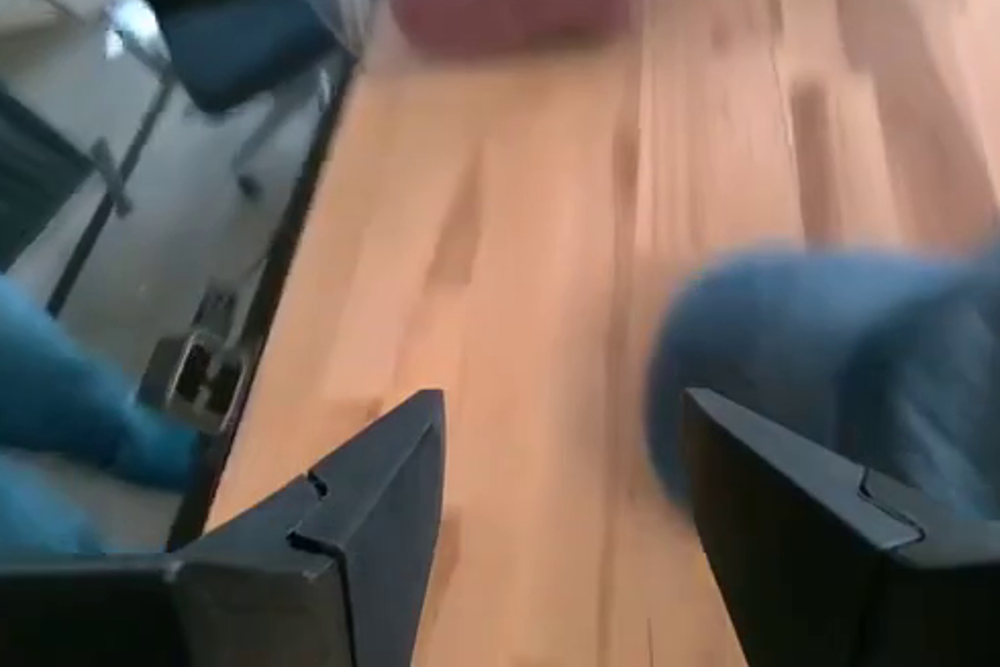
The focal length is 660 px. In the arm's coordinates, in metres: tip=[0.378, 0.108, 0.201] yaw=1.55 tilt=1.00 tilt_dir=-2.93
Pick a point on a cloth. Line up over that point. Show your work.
Cloth: pixel (958, 370)
Where the gripper would land: (704, 611)
Error right in the image ≈ 0.104 m
Error up in the image ≈ 0.064 m
Image right, in the arm's axes = (cos(yaw), sin(yaw)) = (cos(1.55), sin(1.55)) = (0.021, 1.000)
Image up, in the arm's axes = (-sin(yaw), cos(yaw)) = (-1.000, 0.021)
Move = error right × image right + error up × image up = 0.104 × (0.021, 1.000) + 0.064 × (-1.000, 0.021) = (-0.062, 0.105) m
Target = tip + move = (0.378, 0.108) + (-0.062, 0.105) = (0.316, 0.213) m
Length of the move = √((-0.062)² + 0.105²) = 0.122 m
Lined up already (within 0.02 m)? 0.122 ≥ 0.02, so no
